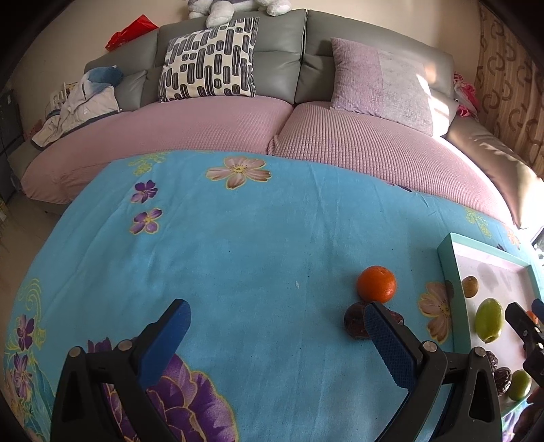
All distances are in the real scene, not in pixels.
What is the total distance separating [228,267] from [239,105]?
0.546 metres

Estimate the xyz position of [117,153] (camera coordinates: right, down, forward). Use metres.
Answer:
(-0.390, -0.214, 0.374)

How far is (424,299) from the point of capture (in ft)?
0.556

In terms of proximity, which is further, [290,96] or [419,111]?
[290,96]

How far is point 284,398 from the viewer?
11.5cm

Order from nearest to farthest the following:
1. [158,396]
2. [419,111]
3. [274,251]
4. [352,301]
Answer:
1. [158,396]
2. [352,301]
3. [274,251]
4. [419,111]

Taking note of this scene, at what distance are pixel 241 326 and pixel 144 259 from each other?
0.118 meters

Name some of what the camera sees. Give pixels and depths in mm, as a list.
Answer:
- dark wrinkled date (357, 321): 136 mm

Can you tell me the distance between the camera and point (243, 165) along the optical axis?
0.948ft

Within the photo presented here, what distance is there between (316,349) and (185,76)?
84.3 centimetres

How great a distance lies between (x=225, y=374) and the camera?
0.125 metres

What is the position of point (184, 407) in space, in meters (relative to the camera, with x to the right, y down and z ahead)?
(-0.065, 0.119, 0.102)

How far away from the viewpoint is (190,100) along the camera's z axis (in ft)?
1.813

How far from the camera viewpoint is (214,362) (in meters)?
0.130

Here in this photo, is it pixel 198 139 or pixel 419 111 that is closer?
pixel 198 139

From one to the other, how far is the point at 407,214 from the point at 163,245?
303mm

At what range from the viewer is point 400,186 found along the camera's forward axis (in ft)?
0.958

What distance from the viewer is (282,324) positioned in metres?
0.154
